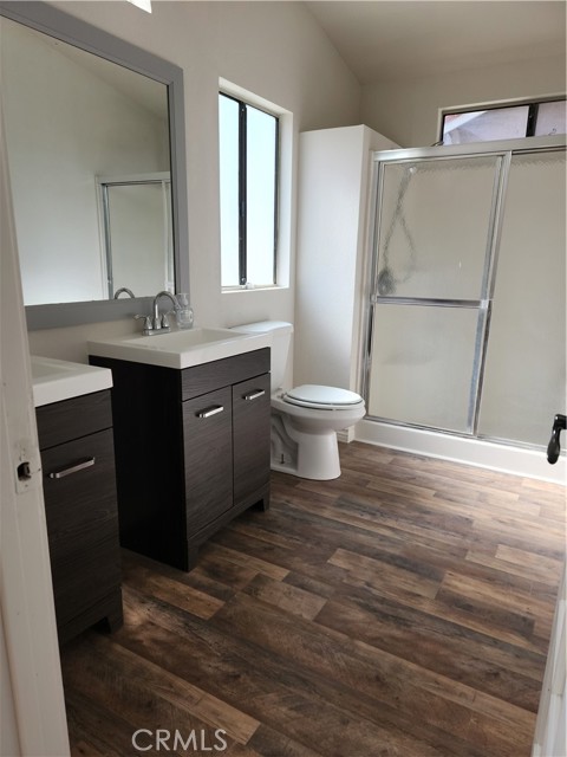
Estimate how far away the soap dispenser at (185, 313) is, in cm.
235.2
